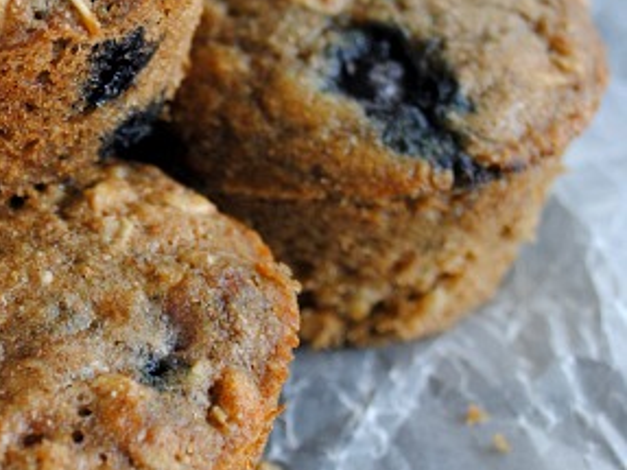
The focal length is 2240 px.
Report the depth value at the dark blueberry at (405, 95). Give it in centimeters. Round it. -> about 31 cm
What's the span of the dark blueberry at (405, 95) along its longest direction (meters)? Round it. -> about 0.03 m
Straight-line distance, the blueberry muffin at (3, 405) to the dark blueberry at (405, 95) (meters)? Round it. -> about 0.08 m
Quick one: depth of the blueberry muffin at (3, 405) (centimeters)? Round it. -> about 26 cm
